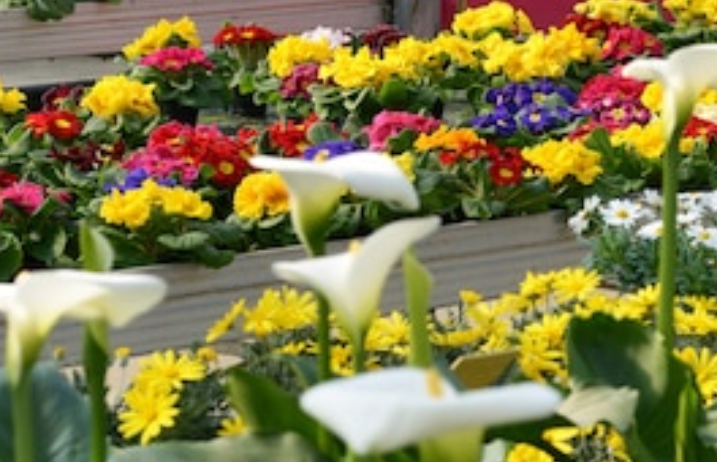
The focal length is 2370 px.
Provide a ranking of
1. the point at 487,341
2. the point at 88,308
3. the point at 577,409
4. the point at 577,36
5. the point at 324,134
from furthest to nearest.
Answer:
the point at 577,36
the point at 324,134
the point at 487,341
the point at 577,409
the point at 88,308

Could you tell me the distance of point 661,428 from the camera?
1.79 m

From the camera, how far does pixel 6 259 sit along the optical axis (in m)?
3.62

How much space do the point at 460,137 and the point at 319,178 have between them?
262cm

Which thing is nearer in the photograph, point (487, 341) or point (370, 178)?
point (370, 178)

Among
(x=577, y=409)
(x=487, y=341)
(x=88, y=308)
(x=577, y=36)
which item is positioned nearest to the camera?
(x=88, y=308)

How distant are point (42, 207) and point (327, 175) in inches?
91.0

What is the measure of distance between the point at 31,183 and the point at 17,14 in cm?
237

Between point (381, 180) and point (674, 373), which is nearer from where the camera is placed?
point (381, 180)

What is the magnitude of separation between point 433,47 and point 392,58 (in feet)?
0.60

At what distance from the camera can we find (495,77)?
528cm

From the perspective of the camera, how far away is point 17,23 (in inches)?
248

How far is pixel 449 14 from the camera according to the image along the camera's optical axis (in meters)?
7.19

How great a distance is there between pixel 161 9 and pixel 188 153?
260cm

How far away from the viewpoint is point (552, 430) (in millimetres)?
1919

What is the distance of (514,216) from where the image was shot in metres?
3.96

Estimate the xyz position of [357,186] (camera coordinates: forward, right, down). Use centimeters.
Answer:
(148, 0, -3)

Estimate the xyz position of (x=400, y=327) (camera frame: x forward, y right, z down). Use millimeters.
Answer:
(2618, 46, 106)

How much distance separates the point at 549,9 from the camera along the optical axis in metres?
7.86

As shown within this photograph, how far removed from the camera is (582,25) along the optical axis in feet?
19.4

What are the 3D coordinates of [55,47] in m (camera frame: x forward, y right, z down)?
(6.37, -0.80, -0.48)

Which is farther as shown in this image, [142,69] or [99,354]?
[142,69]

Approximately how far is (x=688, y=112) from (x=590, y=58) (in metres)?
3.81
